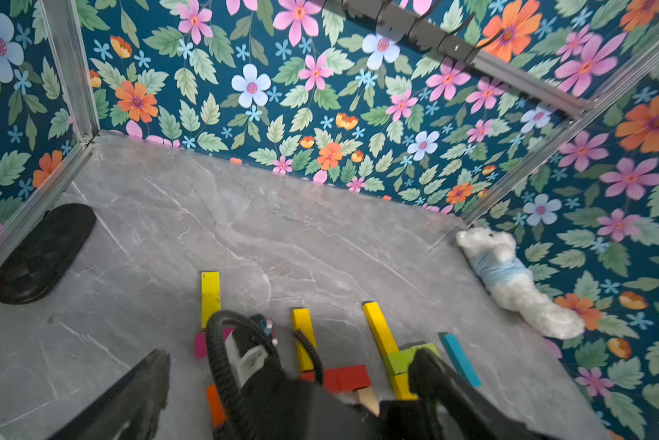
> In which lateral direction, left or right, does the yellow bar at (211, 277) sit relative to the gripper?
Left
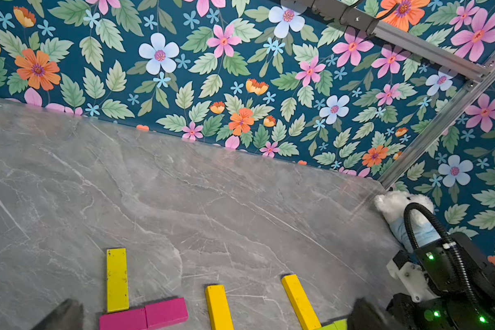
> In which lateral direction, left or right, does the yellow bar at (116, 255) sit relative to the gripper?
Left
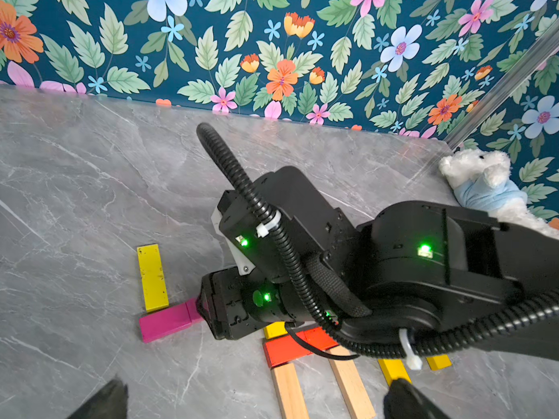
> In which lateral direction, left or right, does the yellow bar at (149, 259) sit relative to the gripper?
Left
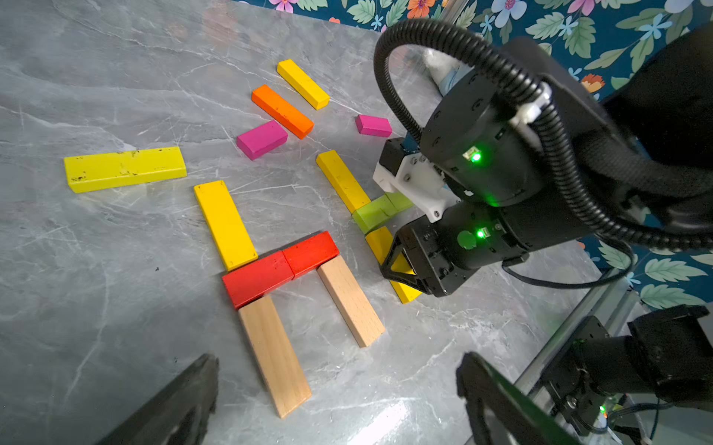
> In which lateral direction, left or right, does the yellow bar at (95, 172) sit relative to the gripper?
Left
